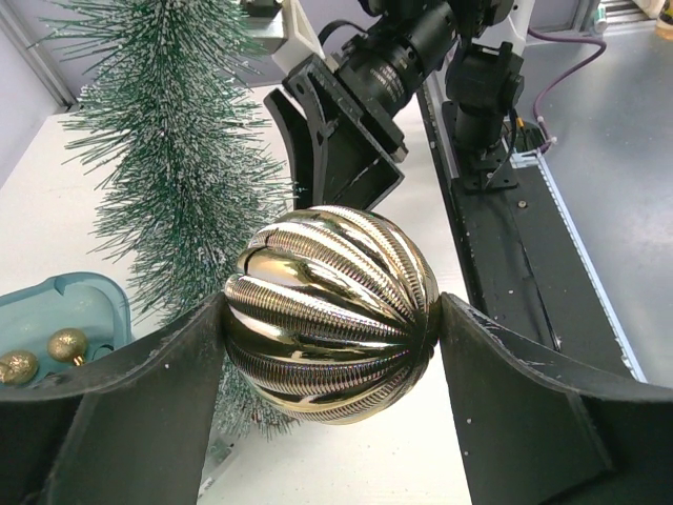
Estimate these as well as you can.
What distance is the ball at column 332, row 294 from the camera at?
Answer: about 12.1 cm
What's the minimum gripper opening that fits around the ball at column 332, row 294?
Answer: about 6.6 cm
